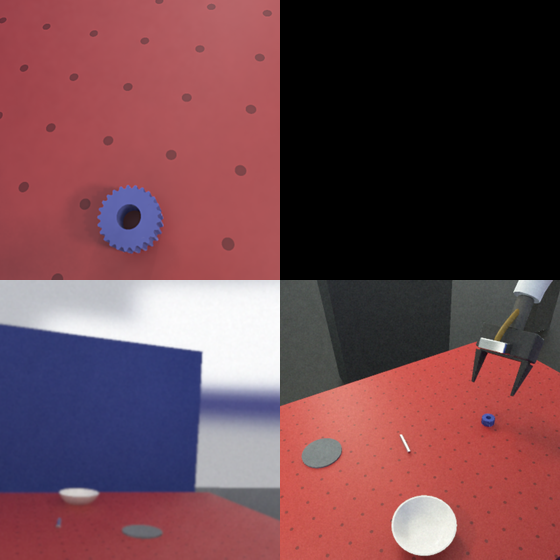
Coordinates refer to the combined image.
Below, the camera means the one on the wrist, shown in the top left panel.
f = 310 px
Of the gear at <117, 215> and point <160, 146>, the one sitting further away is point <160, 146>.
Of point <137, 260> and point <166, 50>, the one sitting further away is point <166, 50>.
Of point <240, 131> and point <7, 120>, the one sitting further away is point <7, 120>.
